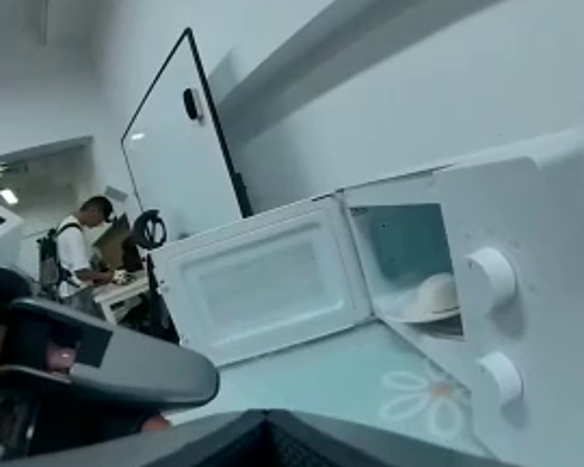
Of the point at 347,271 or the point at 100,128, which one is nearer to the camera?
the point at 347,271

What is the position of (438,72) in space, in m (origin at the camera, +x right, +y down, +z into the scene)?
(0.394, -0.429, 0.799)

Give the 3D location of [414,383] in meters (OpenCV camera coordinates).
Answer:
(0.161, 0.194, 0.394)

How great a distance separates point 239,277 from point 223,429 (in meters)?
0.498

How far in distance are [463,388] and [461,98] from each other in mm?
720

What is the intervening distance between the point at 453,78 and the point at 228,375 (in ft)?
2.884

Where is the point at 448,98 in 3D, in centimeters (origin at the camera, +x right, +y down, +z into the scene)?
(41.9, -35.8, 80.2)

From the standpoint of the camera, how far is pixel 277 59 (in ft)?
3.474

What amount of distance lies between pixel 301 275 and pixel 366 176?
1.973 feet

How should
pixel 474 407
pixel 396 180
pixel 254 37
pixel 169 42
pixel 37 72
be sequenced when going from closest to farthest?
pixel 474 407 < pixel 396 180 < pixel 254 37 < pixel 169 42 < pixel 37 72

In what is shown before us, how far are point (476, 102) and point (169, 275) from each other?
0.824 meters

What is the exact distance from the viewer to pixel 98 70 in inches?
99.62

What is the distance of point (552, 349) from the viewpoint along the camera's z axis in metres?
0.157

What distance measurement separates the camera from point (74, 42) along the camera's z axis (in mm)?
2532

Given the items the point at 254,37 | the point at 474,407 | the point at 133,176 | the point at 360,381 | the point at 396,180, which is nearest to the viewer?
the point at 474,407

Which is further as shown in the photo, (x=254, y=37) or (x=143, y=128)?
(x=143, y=128)

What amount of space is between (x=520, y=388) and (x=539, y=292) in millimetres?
75

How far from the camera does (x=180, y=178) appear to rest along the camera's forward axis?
1.410 m

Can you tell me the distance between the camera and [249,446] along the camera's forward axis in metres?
0.087

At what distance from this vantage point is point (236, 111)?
1461 mm

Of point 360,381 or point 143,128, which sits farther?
point 143,128

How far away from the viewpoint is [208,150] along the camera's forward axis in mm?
1166

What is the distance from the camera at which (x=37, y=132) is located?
7.619 ft
